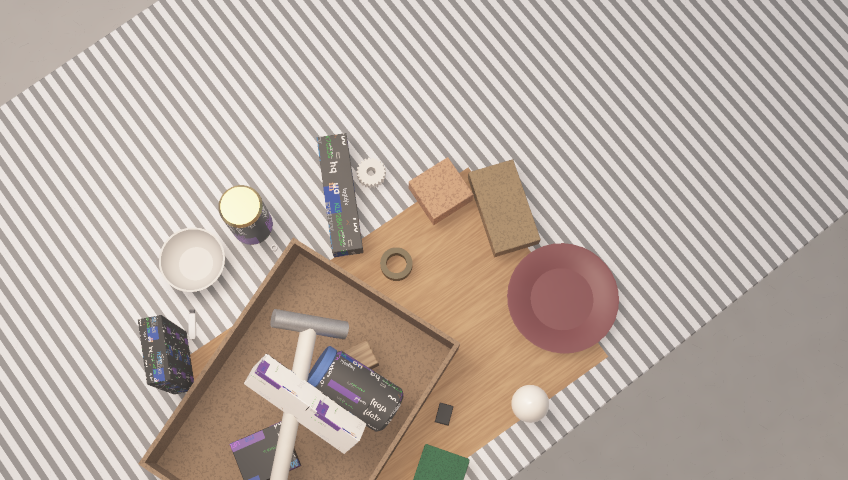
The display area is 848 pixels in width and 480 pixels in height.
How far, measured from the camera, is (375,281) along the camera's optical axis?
5.490 ft

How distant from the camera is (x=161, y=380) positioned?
1469mm

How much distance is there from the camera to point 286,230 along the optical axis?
1.69 metres

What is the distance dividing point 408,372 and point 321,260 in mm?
220

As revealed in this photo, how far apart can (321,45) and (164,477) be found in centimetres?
73.4

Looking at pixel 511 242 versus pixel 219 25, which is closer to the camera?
pixel 511 242

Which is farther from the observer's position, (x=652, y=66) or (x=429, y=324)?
(x=652, y=66)

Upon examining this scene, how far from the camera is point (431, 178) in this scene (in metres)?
1.67

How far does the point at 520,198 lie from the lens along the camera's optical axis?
5.483 ft

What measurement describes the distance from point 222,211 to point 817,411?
5.196 feet

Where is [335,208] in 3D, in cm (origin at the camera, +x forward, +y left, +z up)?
(166.0, 13.9, 4.9)

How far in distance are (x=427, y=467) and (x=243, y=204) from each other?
1.566 feet

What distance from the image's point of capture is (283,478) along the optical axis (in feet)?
4.99

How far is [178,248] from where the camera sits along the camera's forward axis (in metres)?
1.67

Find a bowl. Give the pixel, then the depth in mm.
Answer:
(191,259), 1676 mm

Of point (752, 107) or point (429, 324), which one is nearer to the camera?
point (429, 324)

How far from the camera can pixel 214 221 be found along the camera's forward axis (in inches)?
66.70

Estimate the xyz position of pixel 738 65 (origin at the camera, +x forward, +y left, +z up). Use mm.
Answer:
(1759, -522, 289)

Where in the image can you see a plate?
(563, 298)
